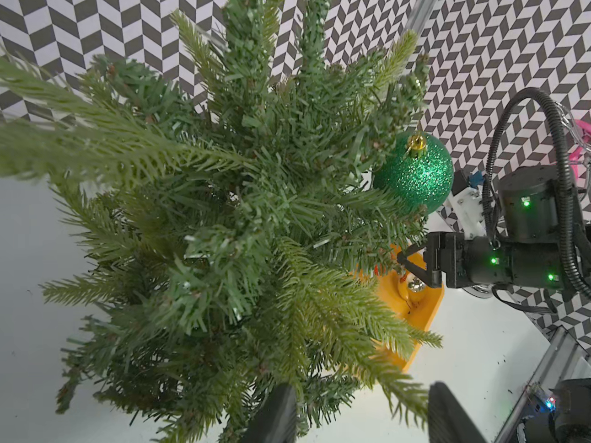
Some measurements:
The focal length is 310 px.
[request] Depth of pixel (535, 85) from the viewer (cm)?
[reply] Approx. 55.4 cm
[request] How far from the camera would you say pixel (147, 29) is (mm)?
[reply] Approx. 479 mm
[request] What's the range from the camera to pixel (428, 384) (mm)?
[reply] Approx. 468 mm
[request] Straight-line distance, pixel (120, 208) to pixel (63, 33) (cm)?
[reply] Approx. 35.8 cm
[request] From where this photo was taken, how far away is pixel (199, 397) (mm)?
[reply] Approx. 170 mm
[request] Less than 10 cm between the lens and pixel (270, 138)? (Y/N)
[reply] N
